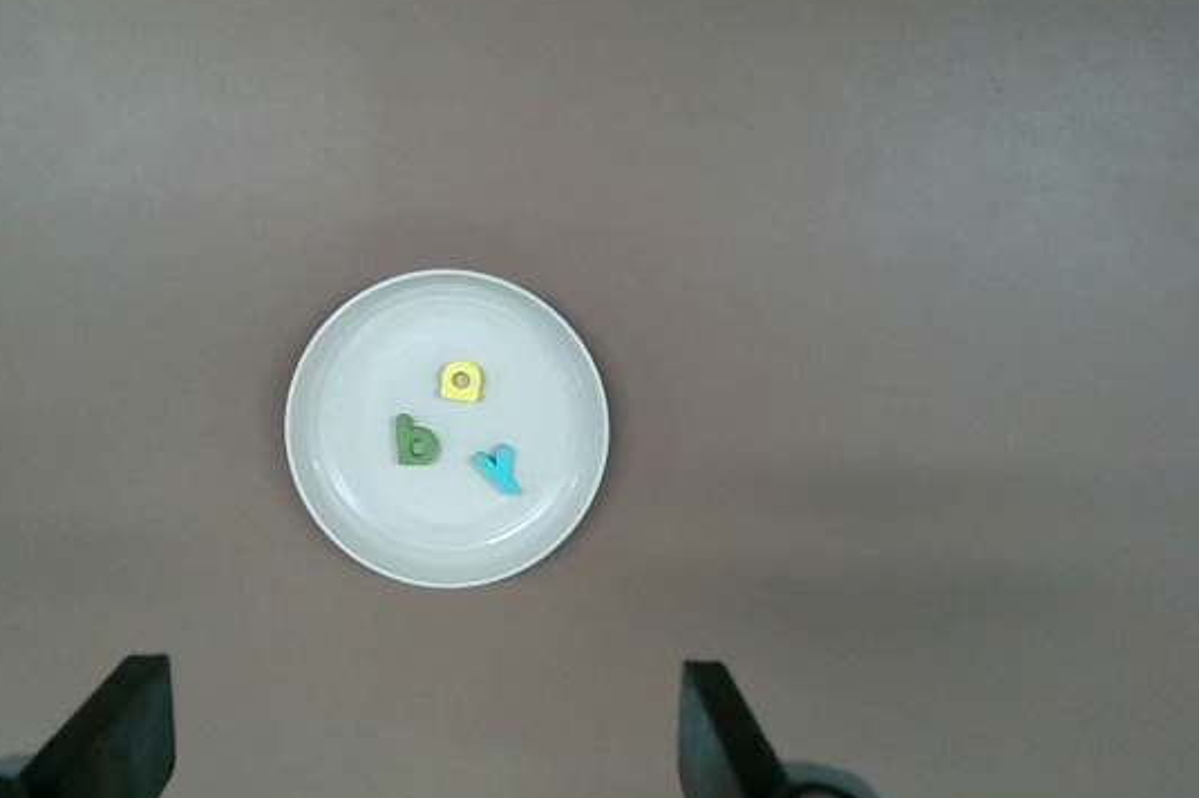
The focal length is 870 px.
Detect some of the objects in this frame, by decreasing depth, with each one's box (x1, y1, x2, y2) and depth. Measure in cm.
white plate: [284, 270, 608, 588]; 55.0 cm
green letter b: [394, 414, 438, 465]; 55.0 cm

